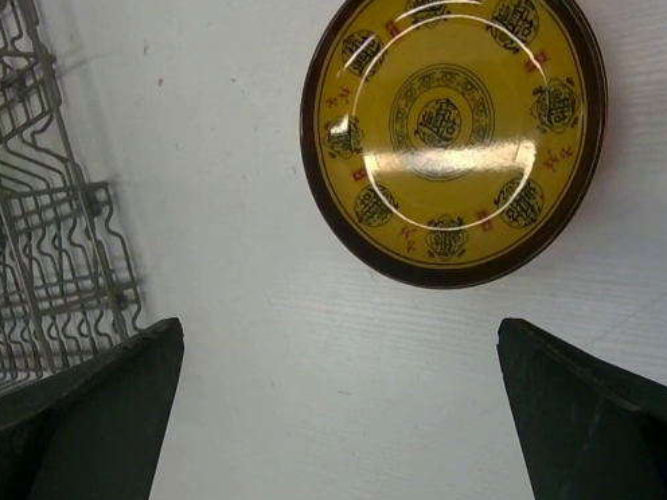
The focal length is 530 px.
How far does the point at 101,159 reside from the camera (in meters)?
0.43

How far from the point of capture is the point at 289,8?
1.003 feet

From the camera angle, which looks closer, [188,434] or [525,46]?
[525,46]

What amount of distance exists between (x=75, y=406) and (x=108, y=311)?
0.41 meters

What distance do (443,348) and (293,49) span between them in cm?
19.4

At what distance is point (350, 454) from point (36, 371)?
39.2cm

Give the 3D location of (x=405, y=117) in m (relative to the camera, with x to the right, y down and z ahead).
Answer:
(0.035, -0.065, 0.257)

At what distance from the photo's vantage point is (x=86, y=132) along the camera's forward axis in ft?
1.44

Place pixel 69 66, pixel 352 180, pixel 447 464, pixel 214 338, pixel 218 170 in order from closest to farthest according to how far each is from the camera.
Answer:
pixel 352 180 → pixel 447 464 → pixel 218 170 → pixel 214 338 → pixel 69 66

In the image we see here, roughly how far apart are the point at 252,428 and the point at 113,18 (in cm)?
32.3

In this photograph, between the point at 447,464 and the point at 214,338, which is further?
the point at 214,338

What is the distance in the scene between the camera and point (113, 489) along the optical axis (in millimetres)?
106

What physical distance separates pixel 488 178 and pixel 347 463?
22.0 centimetres

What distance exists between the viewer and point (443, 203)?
0.830ft

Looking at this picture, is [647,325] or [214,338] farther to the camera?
[214,338]

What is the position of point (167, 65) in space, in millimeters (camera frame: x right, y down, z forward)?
(-116, -129, 370)

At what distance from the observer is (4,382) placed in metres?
0.61

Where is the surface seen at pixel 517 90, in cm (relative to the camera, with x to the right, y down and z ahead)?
(7.8, -6.8, 22.2)

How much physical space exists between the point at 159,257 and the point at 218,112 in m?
0.13

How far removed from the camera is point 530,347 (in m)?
0.12

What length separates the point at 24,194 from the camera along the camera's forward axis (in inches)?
18.70

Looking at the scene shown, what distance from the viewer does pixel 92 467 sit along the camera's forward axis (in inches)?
3.82

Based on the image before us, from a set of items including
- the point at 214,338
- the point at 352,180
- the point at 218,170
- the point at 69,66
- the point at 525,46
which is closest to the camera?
the point at 525,46
